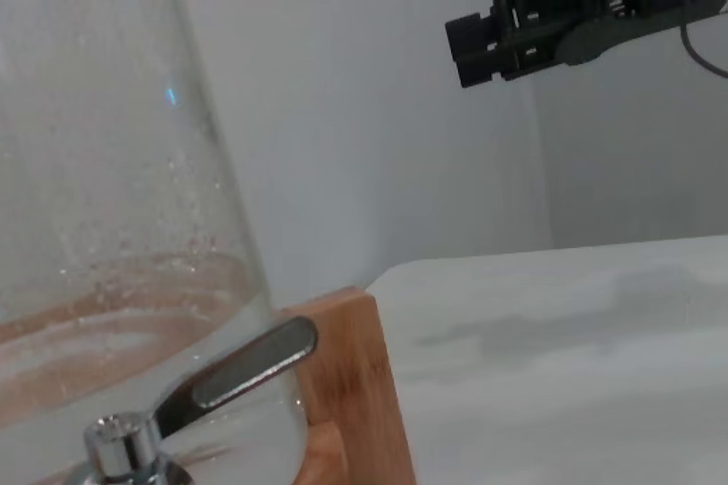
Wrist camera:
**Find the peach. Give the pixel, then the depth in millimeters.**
No peach visible.

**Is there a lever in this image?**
Yes.

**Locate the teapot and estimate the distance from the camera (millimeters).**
Not in this picture.

